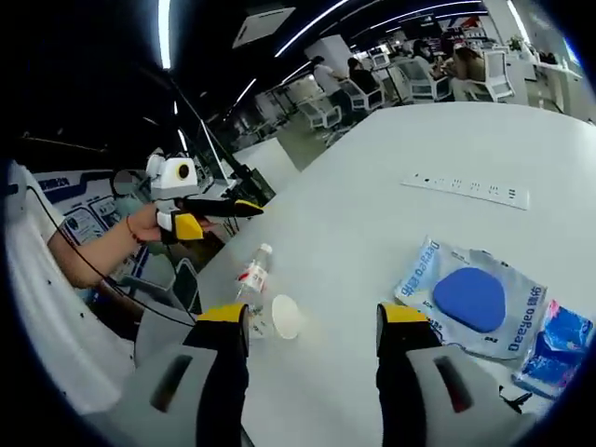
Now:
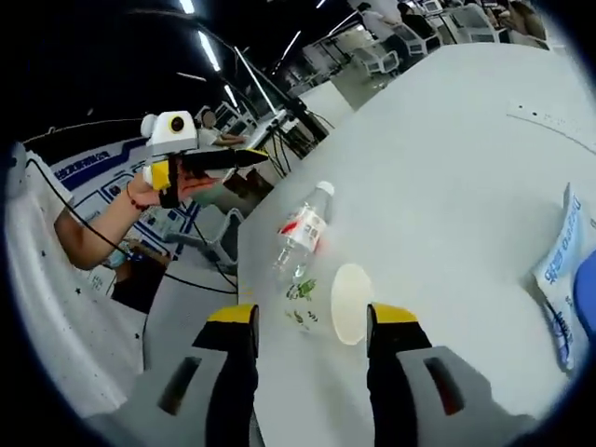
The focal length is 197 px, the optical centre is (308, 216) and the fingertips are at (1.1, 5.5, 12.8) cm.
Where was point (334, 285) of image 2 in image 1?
[274, 305]
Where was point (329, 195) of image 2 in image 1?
[268, 253]
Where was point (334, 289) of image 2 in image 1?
[274, 307]
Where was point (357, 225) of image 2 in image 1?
[287, 273]
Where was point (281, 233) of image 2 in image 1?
[238, 280]
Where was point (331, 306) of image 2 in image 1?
[273, 319]
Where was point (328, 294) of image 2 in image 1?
[271, 313]
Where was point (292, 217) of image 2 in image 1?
[245, 269]
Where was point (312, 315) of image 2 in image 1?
[263, 323]
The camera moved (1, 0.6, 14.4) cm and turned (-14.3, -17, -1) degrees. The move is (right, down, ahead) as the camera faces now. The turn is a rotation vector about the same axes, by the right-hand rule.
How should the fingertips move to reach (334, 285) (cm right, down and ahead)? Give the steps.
Match in image 1: (274, 305)
Lens distortion: too large to triangulate
Depth by eye ≈ 14.8 cm
Right of the camera ≈ 2.1 cm
Down from the camera ≈ 5.5 cm
Offset = (right, down, depth) − fingertips = (2.1, 5.5, 14.8) − (1.1, 5.5, 12.8) = (1.0, 0.0, 2.0) cm
Between the fingers? no
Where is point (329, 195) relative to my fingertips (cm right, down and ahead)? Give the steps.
Match in image 1: (268, 253)
Lens distortion: small
Without the rotation = (268, 253) rotated by (14.3, 17, 1) degrees = (327, 203)
Disparity in y = 203 − 195 = 8 px, too small to triangulate
Depth by eye ≈ 31.3 cm
Right of the camera = (x − centre x) × depth ÷ focal length = (329 − 308) × 31.3 ÷ 197 = 3.3 cm
Down from the camera = (y − centre y) × depth ÷ focal length = (195 − 216) × 31.3 ÷ 197 = -3.3 cm
Offset = (right, down, depth) − fingertips = (3.3, -3.3, 31.3) − (1.1, 5.5, 12.8) = (2.2, -8.8, 18.5) cm
Between the fingers? no
